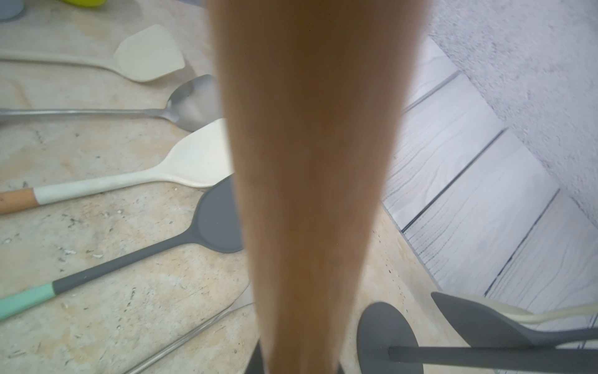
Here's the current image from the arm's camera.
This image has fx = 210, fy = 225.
Which is nearest the camera out of the spot at pixel [90, 274] and the spot at pixel [479, 141]?
spot at pixel [90, 274]

Figure out whether the spot at pixel [436, 136] or the spot at pixel [530, 81] is nearer the camera.
spot at pixel [530, 81]

How much deeper does the spot at pixel [197, 211] sit in the image than the spot at pixel [289, 336]? Report lengths in cm. Digits only.
17.1

Are the camera and the spot at pixel [540, 252] separated by more than 69 centimeters? Write 1 for yes and 0 for no.
0

Give me the direct distance from the spot at pixel [197, 211] to the spot at pixel [90, 274]. Report lengths in cm. Digits only.
10.8

